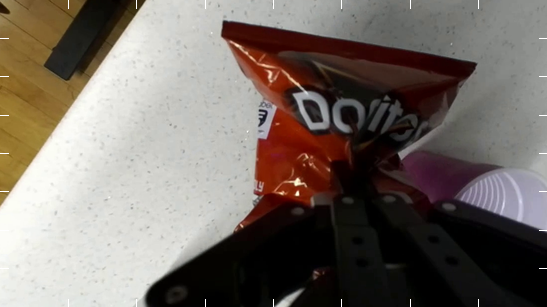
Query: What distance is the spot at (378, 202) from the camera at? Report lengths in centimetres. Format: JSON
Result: {"result_cm": 12.7}
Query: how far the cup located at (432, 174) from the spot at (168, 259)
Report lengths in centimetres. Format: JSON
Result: {"result_cm": 24.6}
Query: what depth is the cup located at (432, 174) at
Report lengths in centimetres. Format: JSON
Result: {"result_cm": 28.8}
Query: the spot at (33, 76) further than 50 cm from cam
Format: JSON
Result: {"result": true}
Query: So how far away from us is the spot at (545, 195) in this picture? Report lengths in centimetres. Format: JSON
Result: {"result_cm": 28.1}
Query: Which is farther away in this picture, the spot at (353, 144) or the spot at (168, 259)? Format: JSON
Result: {"result": "spot at (168, 259)"}
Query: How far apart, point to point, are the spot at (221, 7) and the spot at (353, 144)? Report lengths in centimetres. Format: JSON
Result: {"result_cm": 20.4}
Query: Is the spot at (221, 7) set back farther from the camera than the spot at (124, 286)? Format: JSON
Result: {"result": false}
